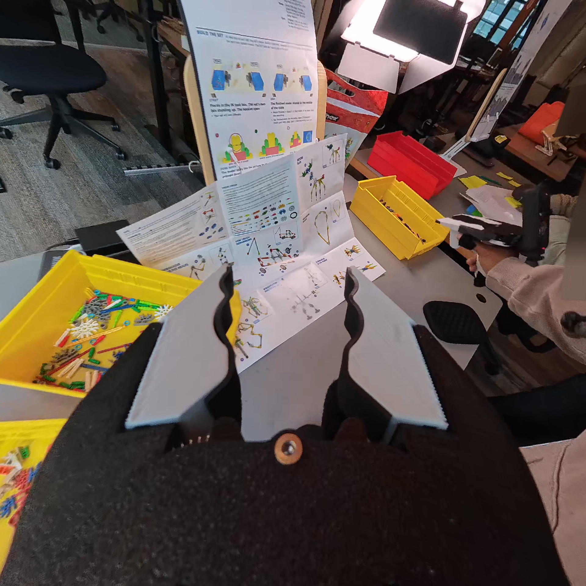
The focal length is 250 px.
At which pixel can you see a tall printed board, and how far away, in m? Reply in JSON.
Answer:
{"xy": [257, 88], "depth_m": 0.446}

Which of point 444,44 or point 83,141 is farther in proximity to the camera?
point 83,141

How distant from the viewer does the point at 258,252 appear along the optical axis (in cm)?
62.7

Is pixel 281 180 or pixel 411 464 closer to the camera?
pixel 411 464

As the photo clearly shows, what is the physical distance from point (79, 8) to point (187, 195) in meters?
1.049

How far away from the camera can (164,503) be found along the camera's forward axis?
0.044 metres

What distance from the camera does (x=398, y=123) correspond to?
12.421 ft

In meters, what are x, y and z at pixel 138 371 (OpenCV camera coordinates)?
(-0.046, 0.023, 0.073)

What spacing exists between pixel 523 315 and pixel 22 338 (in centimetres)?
80.3

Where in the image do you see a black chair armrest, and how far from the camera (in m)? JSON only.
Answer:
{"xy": [453, 320], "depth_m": 0.689}

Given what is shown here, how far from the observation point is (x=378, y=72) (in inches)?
26.74

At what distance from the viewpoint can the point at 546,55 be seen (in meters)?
4.133

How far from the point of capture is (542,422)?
0.608 metres

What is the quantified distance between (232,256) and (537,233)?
1.972 ft

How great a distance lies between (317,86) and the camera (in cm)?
53.4

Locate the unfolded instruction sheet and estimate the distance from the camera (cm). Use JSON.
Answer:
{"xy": [279, 253], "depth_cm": 66.0}

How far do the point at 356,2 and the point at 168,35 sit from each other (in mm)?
1625

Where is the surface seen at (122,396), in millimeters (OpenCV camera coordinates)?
(-46, 28, 66)

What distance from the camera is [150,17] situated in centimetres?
137.3
